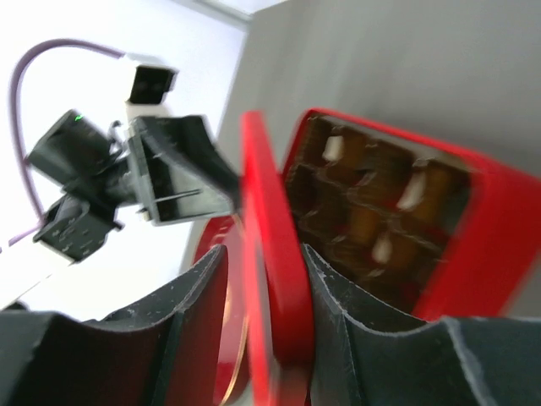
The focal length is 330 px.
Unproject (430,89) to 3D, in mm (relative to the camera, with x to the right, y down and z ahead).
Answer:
(117, -85, 239)

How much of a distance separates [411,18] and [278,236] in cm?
24.4

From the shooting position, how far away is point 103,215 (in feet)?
1.239

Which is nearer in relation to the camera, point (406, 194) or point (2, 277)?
point (406, 194)

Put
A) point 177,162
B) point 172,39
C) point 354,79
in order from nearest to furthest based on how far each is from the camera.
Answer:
1. point 177,162
2. point 354,79
3. point 172,39

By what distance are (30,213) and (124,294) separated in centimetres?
31.9

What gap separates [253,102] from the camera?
57.9 centimetres

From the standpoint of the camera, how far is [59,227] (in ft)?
1.209

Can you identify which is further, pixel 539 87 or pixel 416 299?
pixel 416 299

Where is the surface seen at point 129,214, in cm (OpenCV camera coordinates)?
(-35.4, 2.2, 83.1)

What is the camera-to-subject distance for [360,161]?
0.843 feet

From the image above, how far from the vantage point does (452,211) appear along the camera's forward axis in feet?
0.634

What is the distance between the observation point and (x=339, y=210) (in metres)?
0.283

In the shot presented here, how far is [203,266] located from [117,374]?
66mm

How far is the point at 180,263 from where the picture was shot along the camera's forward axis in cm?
93.1

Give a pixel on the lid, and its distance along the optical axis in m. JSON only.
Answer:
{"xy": [262, 237], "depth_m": 0.132}

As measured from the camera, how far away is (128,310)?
75mm

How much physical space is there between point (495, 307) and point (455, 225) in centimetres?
4.9
